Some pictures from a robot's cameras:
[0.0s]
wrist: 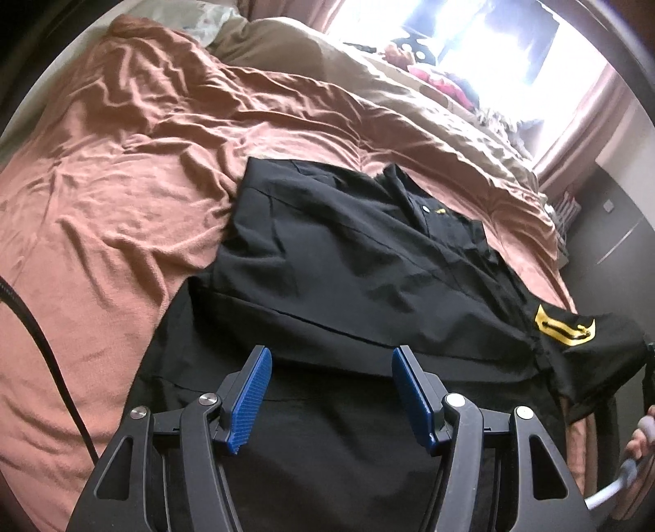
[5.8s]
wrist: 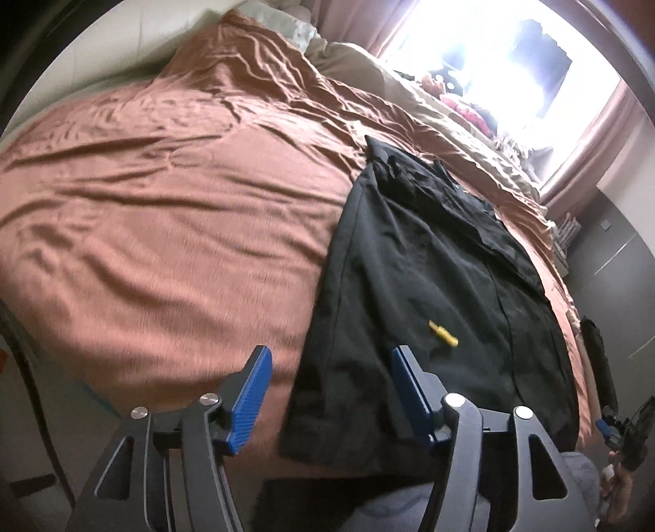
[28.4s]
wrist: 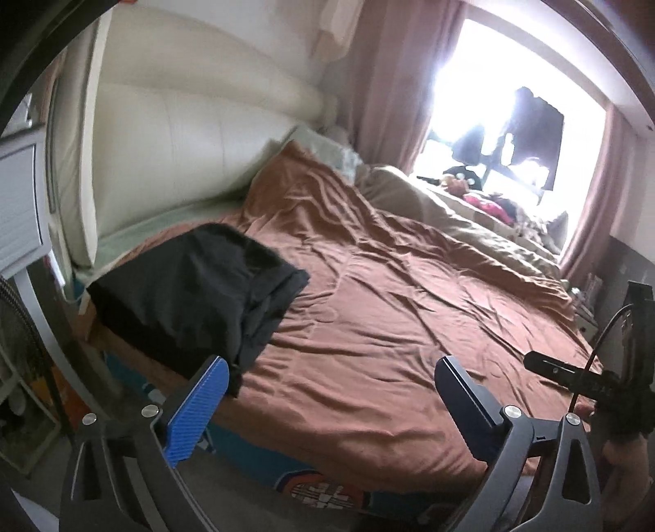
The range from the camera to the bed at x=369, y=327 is forty-seven centimetres.
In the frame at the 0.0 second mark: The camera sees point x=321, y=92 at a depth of forty-eight centimetres.
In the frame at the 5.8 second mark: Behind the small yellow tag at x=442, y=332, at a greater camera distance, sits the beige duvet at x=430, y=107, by seventy-one centimetres.
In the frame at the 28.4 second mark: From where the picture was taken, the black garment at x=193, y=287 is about thirty-two centimetres away.
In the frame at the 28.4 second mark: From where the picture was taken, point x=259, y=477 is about thirty-one centimetres away.
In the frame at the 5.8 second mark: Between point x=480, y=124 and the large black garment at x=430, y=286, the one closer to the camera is the large black garment at x=430, y=286.
